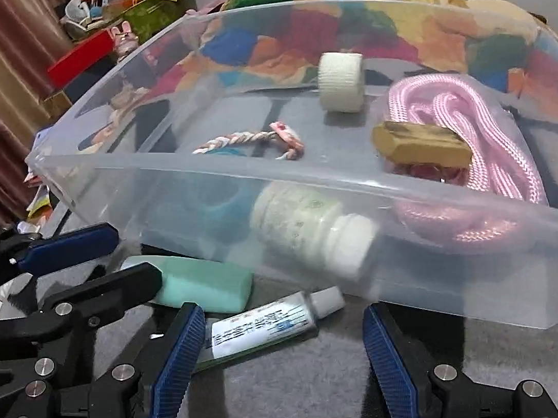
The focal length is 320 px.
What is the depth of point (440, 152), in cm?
11.1
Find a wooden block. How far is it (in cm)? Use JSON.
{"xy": [420, 145], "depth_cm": 10.8}
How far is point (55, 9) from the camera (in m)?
1.140
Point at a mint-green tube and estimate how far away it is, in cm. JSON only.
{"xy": [205, 286], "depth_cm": 13.2}
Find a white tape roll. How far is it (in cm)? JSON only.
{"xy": [341, 81], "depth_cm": 16.6}
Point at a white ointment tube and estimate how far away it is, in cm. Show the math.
Pixel: (266, 325)
Endpoints: (259, 306), (273, 345)
Size in the image = √((273 − 259)² + (345 − 306)²) = 41 px
True size ≈ 1.6 cm
Distance from the camera = focal length × true size / size in the image = 320 × 1.6 / 41 = 12.5 cm
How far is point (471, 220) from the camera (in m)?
0.063
